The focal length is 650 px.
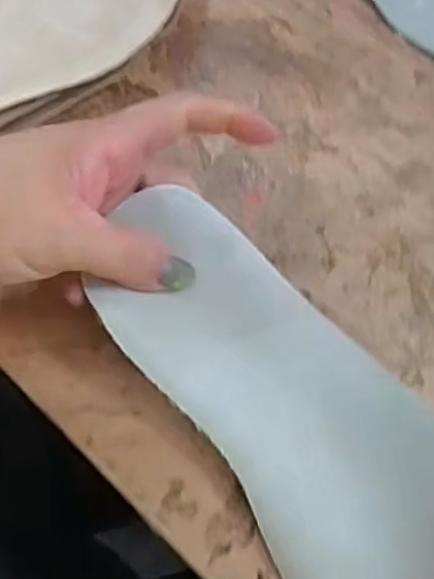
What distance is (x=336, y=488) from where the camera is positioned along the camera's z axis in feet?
0.838

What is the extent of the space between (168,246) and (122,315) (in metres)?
0.035

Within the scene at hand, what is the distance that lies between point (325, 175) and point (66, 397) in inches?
6.85

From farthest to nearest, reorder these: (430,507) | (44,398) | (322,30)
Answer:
1. (322,30)
2. (44,398)
3. (430,507)

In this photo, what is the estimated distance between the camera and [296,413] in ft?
0.860

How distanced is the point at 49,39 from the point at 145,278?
0.178 m

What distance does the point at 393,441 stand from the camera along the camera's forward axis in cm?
25.9

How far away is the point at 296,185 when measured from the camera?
337mm

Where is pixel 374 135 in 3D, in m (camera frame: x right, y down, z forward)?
(0.087, -0.086, 0.356)

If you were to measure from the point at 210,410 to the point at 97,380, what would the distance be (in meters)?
0.054

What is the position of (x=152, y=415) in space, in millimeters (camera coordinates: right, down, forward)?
(-28, 53, 275)

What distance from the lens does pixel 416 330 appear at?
302mm

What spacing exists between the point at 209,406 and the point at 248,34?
0.240 meters

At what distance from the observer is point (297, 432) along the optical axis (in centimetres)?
26.1

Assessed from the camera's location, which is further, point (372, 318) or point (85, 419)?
point (372, 318)

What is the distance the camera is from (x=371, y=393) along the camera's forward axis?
26.5cm

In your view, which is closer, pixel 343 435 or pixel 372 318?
pixel 343 435

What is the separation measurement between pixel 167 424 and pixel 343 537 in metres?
0.079

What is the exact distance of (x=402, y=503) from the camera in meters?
0.253

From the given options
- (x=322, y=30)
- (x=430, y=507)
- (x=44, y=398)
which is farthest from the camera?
(x=322, y=30)

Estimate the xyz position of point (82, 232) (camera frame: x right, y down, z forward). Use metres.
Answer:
(-0.051, -0.022, 0.240)

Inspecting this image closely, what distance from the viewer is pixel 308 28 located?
39.7 cm
